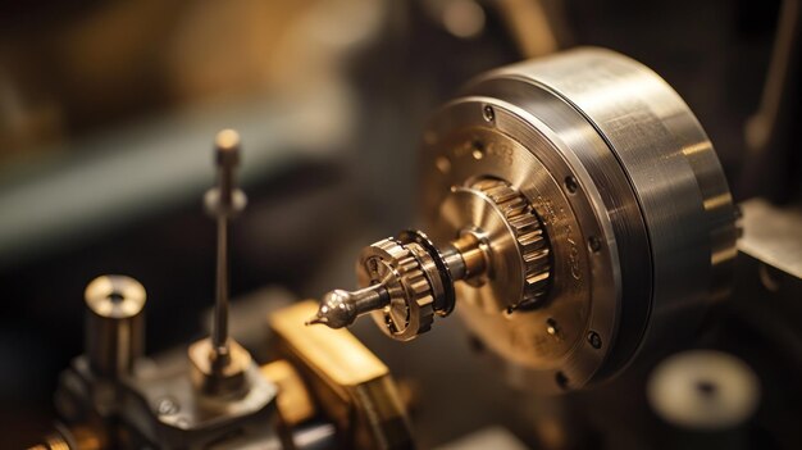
Please compute the straight-line distance between the metal pin seen at (223, 212) and the brass component seen at (290, 392). Tell me briefly.
Around 4.6 cm.
In this picture, how far from the camera is the small gear seen at (523, 236)? Answer in a sentence.
I'd say 36.7 cm.
How far from the camera would you say the metal pin seen at (223, 212) is? Tell me briefly.
Around 38.2 cm.
Tell me the distance from the viewpoint to the metal fixture seen at (559, 222). Answer in a sentence.
I'd estimate 36.5 cm.
What is the distance between the camera and the brass component seen at (290, 392)? Tell me briefly.
Looks like 40.1 cm.
Give the depth of the surface at (796, 317) relative to the camera. Tell me briefly.
39.6 cm.
